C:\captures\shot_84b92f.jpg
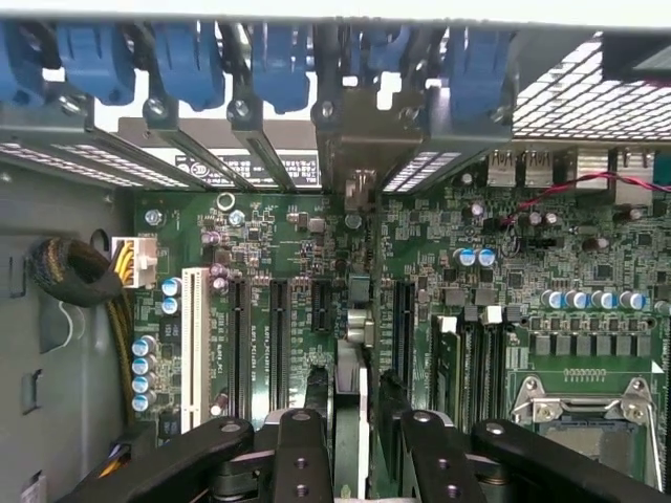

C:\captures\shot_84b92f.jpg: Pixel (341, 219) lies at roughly twenty-one centimetres from the camera.
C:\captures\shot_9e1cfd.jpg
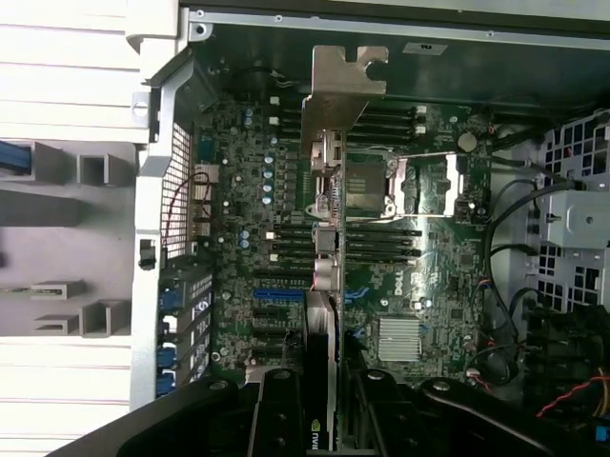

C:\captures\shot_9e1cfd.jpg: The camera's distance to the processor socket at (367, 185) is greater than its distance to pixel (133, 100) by fourteen centimetres.
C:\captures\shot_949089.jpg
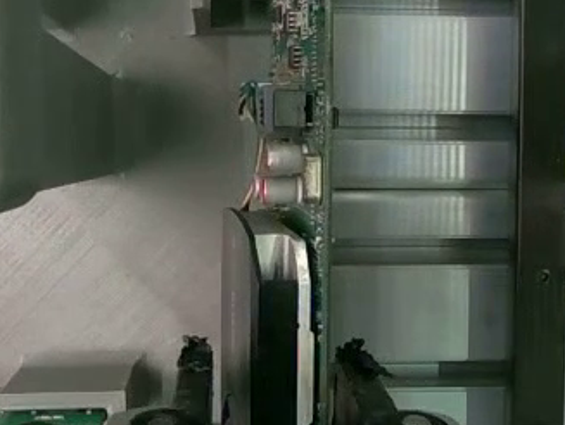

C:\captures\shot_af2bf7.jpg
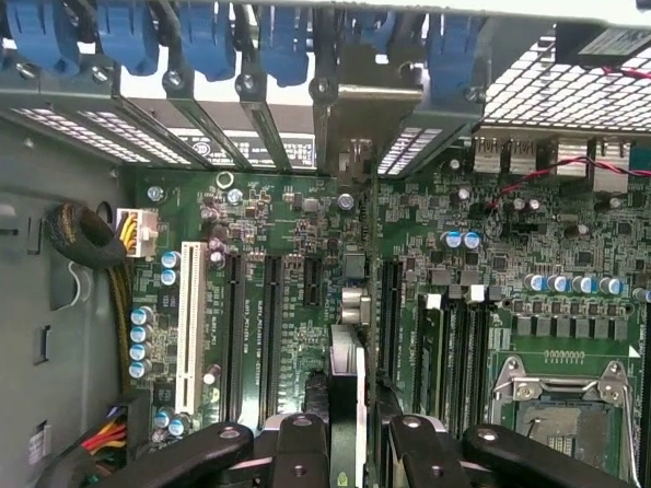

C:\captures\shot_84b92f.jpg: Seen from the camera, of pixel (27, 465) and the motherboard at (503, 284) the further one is the motherboard at (503, 284).
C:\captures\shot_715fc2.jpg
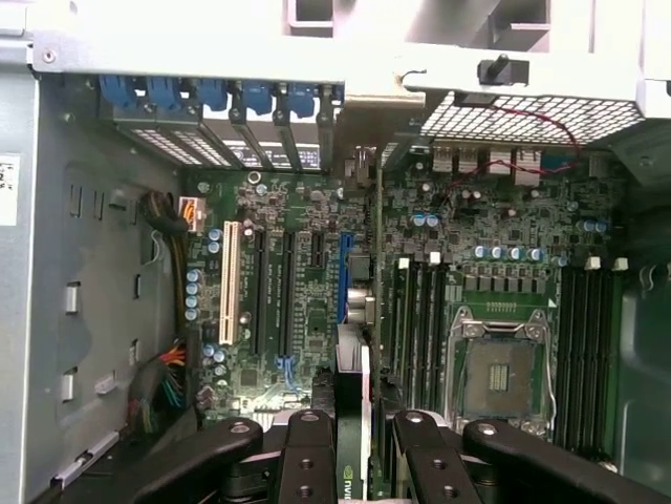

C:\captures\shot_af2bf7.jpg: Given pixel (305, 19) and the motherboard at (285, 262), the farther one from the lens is the motherboard at (285, 262).
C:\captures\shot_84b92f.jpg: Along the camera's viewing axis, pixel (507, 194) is twenty-one centimetres out.
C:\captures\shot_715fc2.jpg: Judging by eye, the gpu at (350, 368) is fourteen centimetres from the camera.
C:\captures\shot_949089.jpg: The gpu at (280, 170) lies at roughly fourteen centimetres from the camera.
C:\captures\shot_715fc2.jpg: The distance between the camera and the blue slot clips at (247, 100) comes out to eighteen centimetres.
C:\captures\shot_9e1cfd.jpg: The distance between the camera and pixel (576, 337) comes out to thirty-two centimetres.
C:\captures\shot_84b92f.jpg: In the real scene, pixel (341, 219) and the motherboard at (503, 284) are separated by nine centimetres, point to point.
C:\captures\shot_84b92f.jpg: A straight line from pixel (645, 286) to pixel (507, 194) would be nine centimetres long.
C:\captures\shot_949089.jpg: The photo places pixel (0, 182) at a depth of seven centimetres.
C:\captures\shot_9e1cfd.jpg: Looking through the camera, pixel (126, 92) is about forty centimetres away.
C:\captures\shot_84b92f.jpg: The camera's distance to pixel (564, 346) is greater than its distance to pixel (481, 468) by eleven centimetres.
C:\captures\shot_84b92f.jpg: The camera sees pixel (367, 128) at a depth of ten centimetres.
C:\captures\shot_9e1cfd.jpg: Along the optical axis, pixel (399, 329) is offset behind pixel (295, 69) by seven centimetres.
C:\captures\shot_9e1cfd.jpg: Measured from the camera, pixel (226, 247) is thirty-nine centimetres away.
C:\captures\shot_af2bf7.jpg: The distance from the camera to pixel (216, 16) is ten centimetres.
